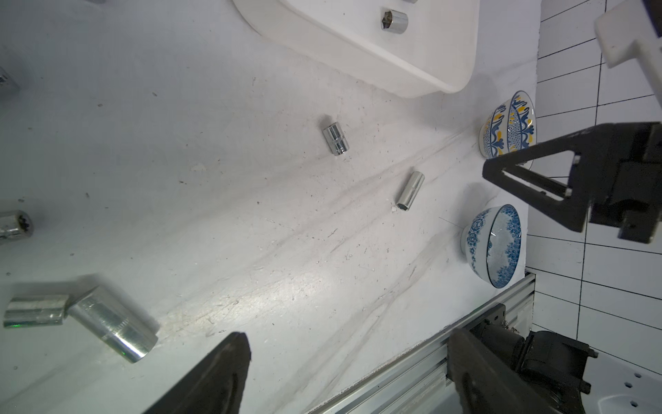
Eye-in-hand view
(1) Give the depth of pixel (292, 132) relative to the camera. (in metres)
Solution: around 0.21 metres
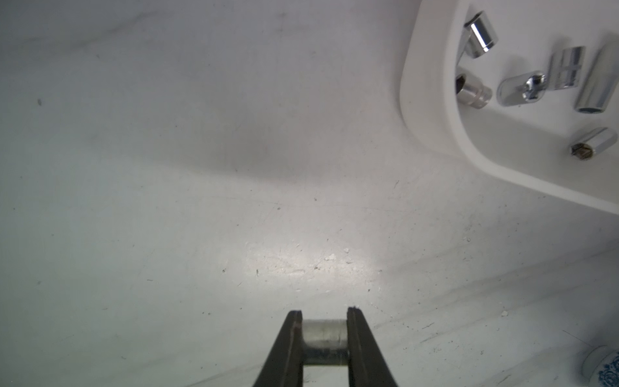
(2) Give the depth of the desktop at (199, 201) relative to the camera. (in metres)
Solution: around 0.15 metres
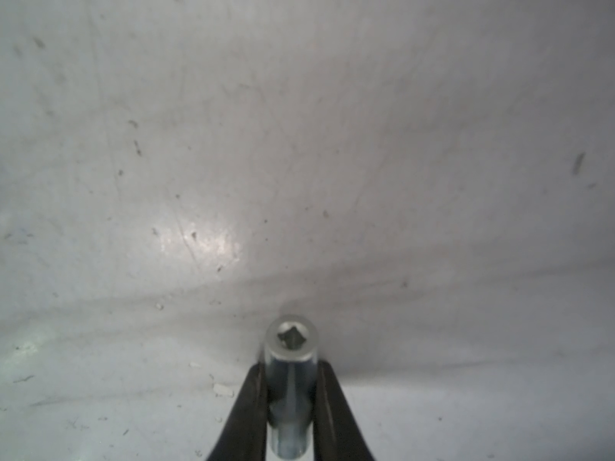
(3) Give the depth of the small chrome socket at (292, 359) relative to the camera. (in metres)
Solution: around 0.07 metres
